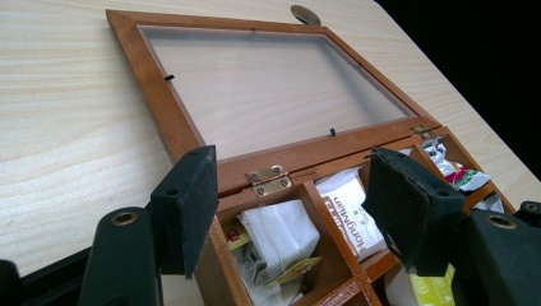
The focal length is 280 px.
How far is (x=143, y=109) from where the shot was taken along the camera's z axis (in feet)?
0.670

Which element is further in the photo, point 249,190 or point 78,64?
point 78,64

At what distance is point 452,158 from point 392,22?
37.9 cm

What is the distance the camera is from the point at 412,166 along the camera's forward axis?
8.5 centimetres

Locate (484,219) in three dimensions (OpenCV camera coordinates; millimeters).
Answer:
(50, 16, 63)

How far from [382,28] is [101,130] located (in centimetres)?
48.8

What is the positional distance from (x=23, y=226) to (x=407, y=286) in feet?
0.688

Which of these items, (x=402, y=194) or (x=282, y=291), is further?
(x=282, y=291)

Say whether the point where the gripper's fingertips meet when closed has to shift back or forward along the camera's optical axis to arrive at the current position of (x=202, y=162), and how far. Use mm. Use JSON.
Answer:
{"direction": "back", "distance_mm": 26}

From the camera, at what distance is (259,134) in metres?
0.237

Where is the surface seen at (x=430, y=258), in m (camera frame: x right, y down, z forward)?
(0.043, 0.028, 0.073)

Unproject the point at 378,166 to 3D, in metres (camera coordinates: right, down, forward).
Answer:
(0.037, 0.005, 0.094)

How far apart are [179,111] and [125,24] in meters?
0.106

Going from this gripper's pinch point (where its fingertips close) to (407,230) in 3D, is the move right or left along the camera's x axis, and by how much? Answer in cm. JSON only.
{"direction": "right", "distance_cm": 2.9}

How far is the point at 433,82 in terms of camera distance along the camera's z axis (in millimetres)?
460

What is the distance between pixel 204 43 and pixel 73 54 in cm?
11.1

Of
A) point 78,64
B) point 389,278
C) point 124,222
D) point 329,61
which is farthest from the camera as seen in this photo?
point 329,61

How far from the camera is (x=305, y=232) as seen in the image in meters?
0.150

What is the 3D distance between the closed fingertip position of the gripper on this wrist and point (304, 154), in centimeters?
6.6

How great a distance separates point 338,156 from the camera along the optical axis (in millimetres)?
188

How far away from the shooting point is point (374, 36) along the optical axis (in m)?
0.461

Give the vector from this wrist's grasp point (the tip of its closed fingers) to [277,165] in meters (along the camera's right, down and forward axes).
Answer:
(-0.006, 0.001, 0.051)

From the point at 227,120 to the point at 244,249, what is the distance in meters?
0.115

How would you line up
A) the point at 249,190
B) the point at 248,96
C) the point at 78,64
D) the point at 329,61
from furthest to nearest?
the point at 329,61 → the point at 248,96 → the point at 78,64 → the point at 249,190

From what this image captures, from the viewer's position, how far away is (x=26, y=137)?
0.161 m

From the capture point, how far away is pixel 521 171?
1.330 ft

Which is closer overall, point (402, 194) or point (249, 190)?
point (402, 194)
